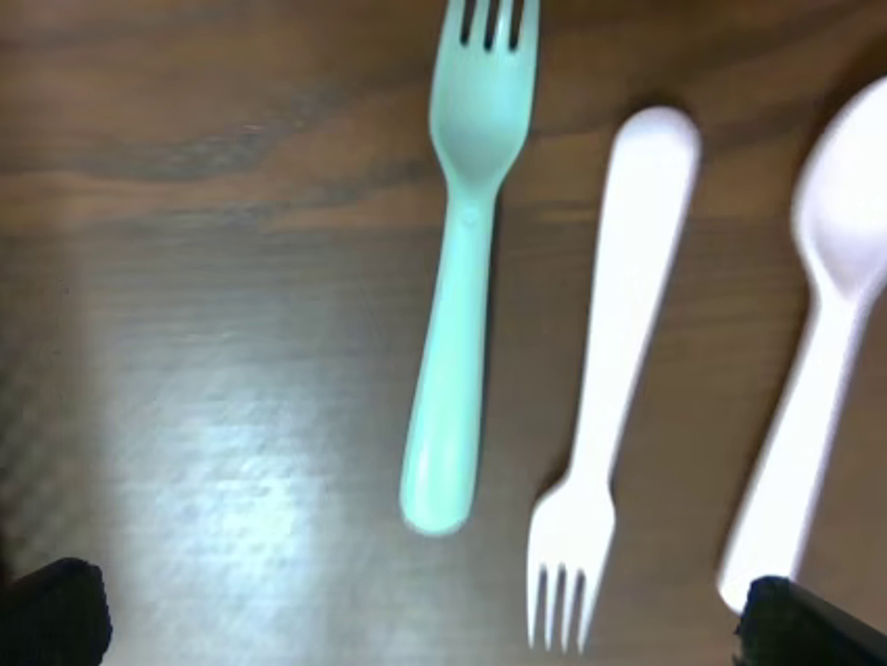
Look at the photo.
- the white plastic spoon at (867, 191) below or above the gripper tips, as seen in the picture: above
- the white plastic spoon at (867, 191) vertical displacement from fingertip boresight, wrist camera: 1.7 in up
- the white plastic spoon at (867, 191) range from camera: 6.7 in
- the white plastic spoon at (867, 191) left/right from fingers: 4.5 in right
